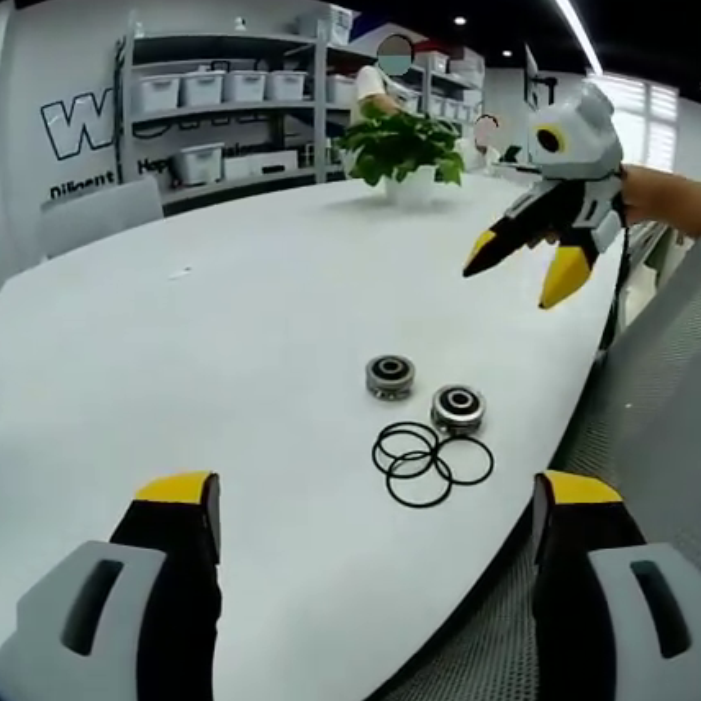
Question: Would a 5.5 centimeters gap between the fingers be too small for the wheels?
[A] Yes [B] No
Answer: B

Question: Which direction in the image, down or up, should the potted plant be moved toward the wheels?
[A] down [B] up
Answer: A

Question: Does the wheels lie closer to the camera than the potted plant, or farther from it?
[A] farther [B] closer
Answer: B

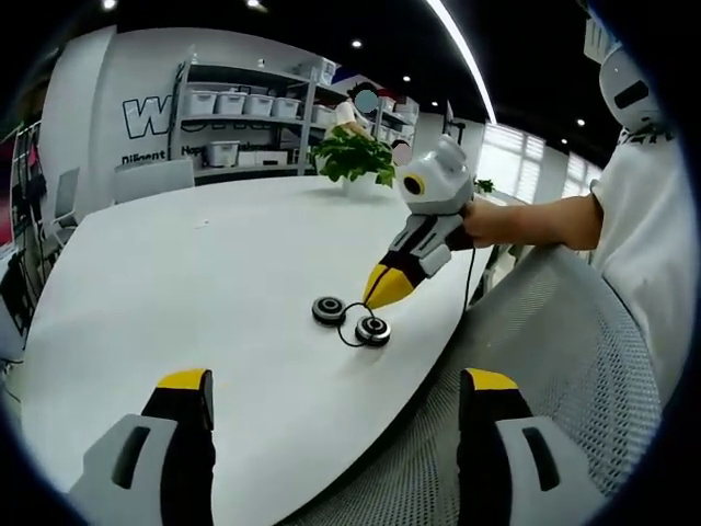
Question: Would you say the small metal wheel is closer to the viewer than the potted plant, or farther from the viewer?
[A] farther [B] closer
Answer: B

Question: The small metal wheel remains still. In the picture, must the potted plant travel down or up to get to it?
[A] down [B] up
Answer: A

